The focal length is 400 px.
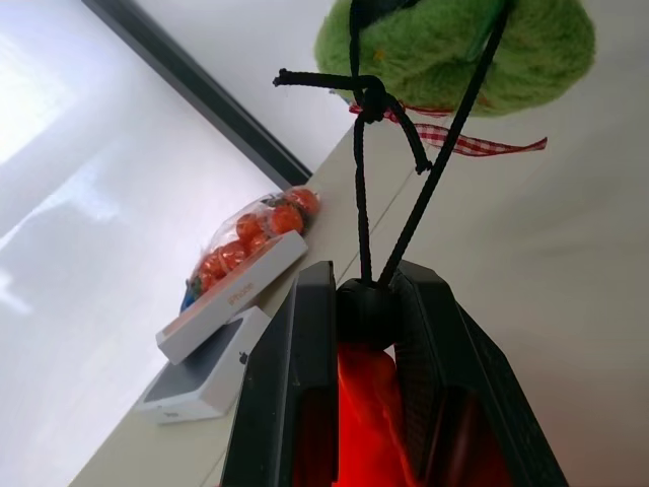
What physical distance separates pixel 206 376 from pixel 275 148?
2.392 feet

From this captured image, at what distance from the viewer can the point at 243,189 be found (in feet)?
3.159

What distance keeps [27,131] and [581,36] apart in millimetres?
959

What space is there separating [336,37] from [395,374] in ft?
0.290

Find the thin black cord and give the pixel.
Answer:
(416, 220)

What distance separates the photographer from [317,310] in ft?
0.244

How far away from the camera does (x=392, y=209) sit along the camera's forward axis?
0.343m

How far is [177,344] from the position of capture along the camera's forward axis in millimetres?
383

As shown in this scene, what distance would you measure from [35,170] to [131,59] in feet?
1.037

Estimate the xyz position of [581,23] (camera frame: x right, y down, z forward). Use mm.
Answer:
(66, -57, 102)

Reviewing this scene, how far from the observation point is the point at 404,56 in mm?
104

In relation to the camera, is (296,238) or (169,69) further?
(169,69)

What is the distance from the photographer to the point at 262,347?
7.0cm

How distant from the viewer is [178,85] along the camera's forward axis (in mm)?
895

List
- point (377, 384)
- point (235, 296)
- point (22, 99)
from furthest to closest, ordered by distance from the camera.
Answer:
point (22, 99) → point (235, 296) → point (377, 384)

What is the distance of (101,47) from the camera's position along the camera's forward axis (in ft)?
2.815

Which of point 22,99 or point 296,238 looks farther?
point 22,99

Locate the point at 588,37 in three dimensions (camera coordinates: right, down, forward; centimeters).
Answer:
(6.9, -5.5, 10.4)
